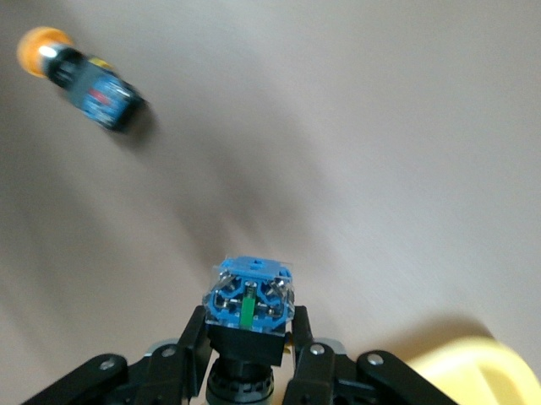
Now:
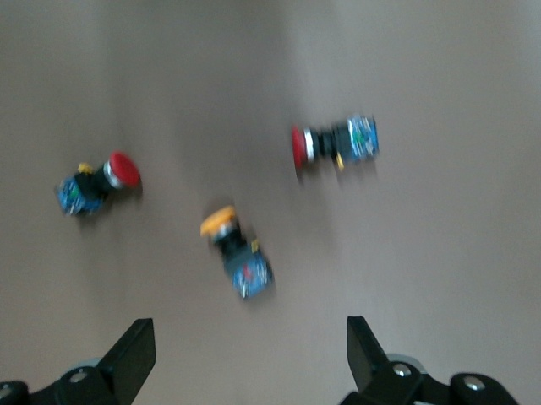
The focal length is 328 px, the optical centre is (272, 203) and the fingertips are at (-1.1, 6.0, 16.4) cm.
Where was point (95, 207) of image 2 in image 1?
out of view
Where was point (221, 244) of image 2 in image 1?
[53, 70]
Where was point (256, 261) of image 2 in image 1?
[107, 78]
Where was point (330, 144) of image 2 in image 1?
out of view
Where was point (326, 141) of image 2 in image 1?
out of view
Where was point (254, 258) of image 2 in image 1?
[103, 74]
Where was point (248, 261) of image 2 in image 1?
[95, 79]
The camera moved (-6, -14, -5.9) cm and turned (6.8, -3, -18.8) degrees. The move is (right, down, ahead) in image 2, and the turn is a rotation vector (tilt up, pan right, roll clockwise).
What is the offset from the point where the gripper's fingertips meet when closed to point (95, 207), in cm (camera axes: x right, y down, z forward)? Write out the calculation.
Match in image 1: out of view, so can't triangulate
Depth ≈ 34.1 cm
Right of the camera ≈ -18.6 cm
Down from the camera ≈ 0.3 cm
From the fingertips = (right, down, depth) − fingertips = (-18.6, 0.3, 34.1) − (-1.1, 6.0, 16.4) = (-17.5, -5.7, 17.7) cm
Between the fingers? no
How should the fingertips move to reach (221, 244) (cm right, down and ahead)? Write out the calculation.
Match in image 1: (53, 70)
Lens distortion: small
With the camera's turn undone = (53, 70) rotated by (-6.8, 3, 18.8) degrees = (130, 61)
Shift in y = 61 − 244 = -183 px
Pixels from centre = 61 − 203 = -142 px
Depth = (focal length × move down − pixels from centre × move ahead) / shift = (328 × (-14) − (-142) × (-5.9)) / (-183) = (-4592 − 837.8) / (-183) = -5429.8 / (-183) = 29.7 cm
Right of the camera = (x − centre x) × depth / focal length = (221 − 272) × 29.7 / 328 = -4.6 cm
Down from the camera = (y − centre y) × depth / focal length = (244 − 203) × 29.7 / 328 = 3.7 cm
From the fingertips = (right, down, depth) − fingertips = (-4.6, 3.7, 29.7) − (-1.1, 6.0, 16.4) = (-3.5, -2.3, 13.3) cm
Between the fingers? no
